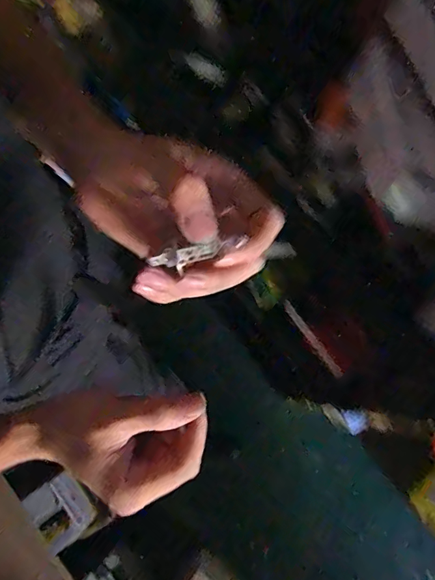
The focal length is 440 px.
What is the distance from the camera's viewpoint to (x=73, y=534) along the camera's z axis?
1149 mm

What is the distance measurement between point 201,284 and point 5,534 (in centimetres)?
81.4

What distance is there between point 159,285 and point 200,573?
54.49 inches

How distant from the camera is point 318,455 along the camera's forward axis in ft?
5.233

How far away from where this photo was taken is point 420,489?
141.0cm

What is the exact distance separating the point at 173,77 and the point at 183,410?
0.411 m

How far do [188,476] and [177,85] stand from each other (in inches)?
17.56

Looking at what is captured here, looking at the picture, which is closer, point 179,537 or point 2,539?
point 2,539

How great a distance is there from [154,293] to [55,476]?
3.474 feet

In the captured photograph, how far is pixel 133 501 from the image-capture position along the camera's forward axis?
30.1 centimetres

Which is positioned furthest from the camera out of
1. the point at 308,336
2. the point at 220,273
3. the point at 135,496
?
the point at 308,336

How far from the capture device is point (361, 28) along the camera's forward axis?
38.2 cm

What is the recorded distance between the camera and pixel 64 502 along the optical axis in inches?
42.54

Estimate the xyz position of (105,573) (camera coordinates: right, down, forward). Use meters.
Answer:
(-0.327, 0.824, 1.291)

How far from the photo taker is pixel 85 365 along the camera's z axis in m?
0.583

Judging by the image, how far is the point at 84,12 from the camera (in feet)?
1.714

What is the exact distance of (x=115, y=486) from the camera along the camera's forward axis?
11.96 inches

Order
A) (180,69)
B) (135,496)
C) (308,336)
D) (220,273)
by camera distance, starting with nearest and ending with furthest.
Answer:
(220,273), (135,496), (180,69), (308,336)

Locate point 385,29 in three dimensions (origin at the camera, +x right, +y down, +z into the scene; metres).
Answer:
(0.139, -0.215, 0.362)

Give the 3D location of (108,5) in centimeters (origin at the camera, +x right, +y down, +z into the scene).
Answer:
(-12.7, -33.1, 51.2)

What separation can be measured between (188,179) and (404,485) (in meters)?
1.577

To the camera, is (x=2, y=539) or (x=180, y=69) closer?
(x=180, y=69)

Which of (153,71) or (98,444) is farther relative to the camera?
(153,71)
